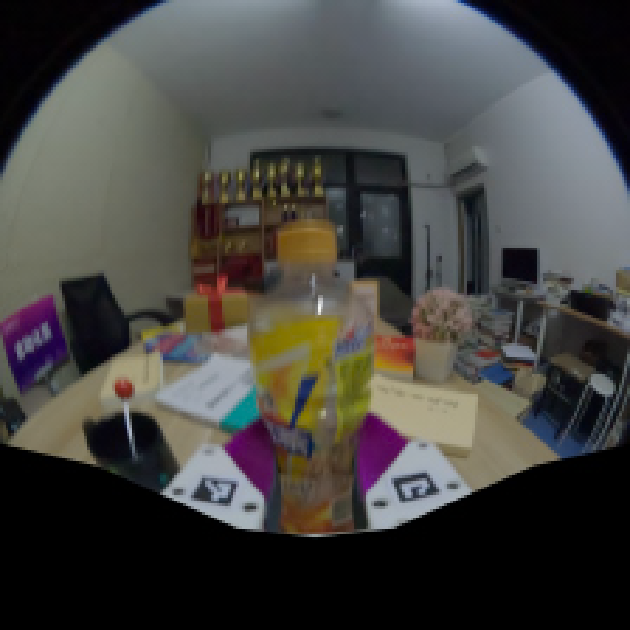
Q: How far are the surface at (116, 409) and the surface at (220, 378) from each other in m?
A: 0.21 meters.
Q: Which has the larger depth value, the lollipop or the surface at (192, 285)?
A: The surface at (192, 285).
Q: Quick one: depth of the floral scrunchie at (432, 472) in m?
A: There isn't a floral scrunchie in this view.
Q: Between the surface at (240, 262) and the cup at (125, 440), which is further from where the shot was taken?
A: The surface at (240, 262).
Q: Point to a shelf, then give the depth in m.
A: (260, 209), 2.86 meters
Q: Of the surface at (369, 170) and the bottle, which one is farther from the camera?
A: The surface at (369, 170).
